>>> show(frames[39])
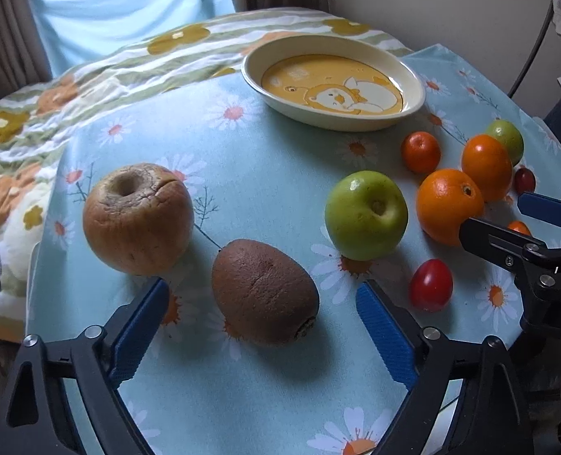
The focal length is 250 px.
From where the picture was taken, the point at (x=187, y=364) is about 12.9 cm away.
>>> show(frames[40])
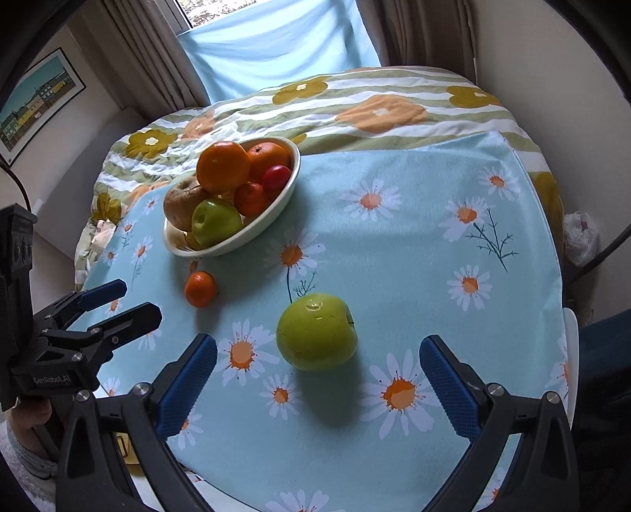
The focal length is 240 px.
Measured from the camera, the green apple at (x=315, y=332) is 13.7 cm away.
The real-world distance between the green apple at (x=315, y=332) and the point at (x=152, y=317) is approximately 10.4 cm.
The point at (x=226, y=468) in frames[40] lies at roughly 14.4 cm from the camera.
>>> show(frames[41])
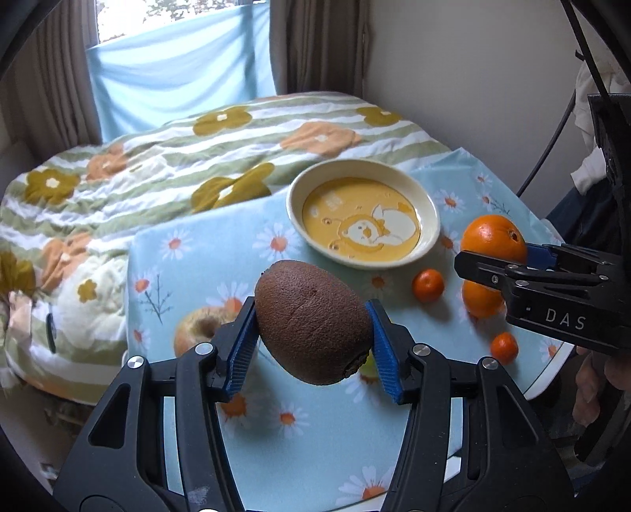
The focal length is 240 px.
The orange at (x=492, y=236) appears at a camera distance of 12.9 cm.
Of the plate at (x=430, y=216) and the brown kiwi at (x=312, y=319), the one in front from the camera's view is the brown kiwi.
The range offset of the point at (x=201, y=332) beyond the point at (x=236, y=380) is 9.6 cm.
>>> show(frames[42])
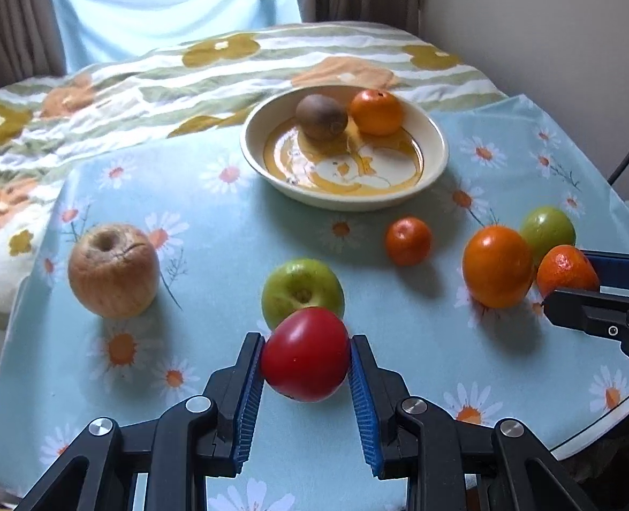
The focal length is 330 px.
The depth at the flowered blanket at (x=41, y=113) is 77.3 cm.
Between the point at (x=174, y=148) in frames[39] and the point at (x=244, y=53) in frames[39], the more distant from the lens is the point at (x=244, y=53) in frames[39].
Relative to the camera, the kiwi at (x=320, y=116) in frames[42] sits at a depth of 30.6 cm.
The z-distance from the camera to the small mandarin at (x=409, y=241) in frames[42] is 23.0 cm.
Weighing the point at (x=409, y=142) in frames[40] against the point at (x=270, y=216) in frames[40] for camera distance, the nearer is the point at (x=270, y=216) in frames[40].
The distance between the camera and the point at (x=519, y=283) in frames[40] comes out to 15.0 cm.
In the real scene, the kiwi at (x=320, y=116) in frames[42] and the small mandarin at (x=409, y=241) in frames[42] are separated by 16.0 cm, point to point.
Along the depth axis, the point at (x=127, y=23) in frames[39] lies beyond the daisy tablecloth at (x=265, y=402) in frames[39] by 70.2 cm.
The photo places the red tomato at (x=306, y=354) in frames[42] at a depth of 10.2 cm.
